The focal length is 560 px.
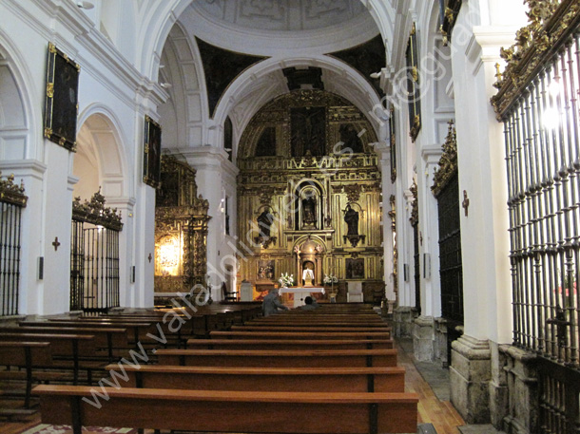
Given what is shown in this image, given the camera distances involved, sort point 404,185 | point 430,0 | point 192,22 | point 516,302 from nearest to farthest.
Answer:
point 516,302 < point 430,0 < point 404,185 < point 192,22

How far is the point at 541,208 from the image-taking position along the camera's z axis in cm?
420

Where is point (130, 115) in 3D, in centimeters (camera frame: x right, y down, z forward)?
(-417, -266, 1479)

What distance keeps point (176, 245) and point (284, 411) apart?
20.0m

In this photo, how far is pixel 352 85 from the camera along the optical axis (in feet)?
80.9

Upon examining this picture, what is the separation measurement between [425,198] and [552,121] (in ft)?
18.1

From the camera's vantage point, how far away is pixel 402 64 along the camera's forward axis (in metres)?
12.9

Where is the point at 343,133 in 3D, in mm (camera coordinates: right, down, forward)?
(2552, -3974, 26828)

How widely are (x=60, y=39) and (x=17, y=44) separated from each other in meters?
1.38

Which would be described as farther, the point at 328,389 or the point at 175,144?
the point at 175,144

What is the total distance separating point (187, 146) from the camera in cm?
2238

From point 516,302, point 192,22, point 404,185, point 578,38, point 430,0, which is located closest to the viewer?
point 578,38

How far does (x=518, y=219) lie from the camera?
472cm

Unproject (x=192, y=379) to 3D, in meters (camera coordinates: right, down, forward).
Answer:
(-0.64, 1.06, 3.69)

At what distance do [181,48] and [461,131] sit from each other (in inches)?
659

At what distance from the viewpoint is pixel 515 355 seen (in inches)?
173

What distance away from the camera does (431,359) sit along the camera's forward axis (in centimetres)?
916

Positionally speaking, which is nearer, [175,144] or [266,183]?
[175,144]

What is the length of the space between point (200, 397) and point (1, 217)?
750cm

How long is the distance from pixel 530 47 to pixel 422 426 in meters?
2.77

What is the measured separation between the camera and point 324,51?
22594 millimetres

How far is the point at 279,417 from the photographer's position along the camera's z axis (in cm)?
292
